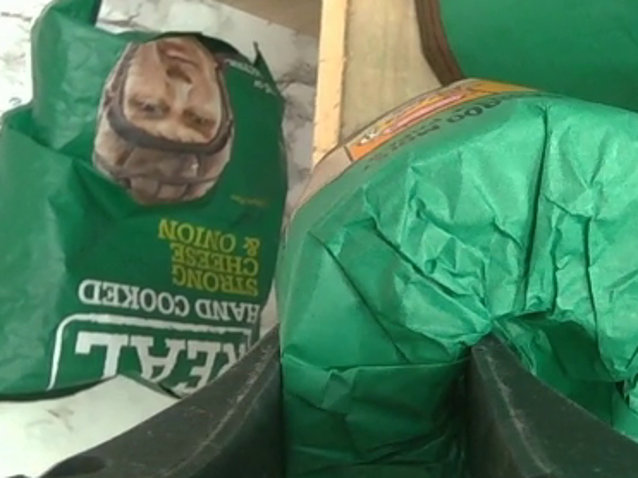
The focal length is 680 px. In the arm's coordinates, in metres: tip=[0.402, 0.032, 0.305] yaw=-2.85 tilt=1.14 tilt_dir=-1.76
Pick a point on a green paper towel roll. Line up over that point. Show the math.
Green paper towel roll: at (578, 260)
Going straight down, the gripper lands at: (41, 313)
Gap right in the picture ≈ 0.013 m
Gap up in the picture ≈ 0.015 m
Picture right, in the arm's axes = (cos(yaw), sin(yaw)) = (cos(-2.85), sin(-2.85)) = (-0.958, -0.287)
Picture up, in the arm's axes = (-sin(yaw), cos(yaw)) = (0.287, -0.958)
Move = gap right × picture right + gap up × picture up = 0.013 × (-0.958, -0.287) + 0.015 × (0.287, -0.958) = (-0.008, -0.018) m
New position = tip + move = (0.402, 0.032) + (-0.008, -0.018) = (0.394, 0.014) m
Length of the move = √((-0.008)² + (-0.018)²) = 0.01970 m
Lined up before the move (within 0.02 m)? 0.01970 < 0.02, so yes
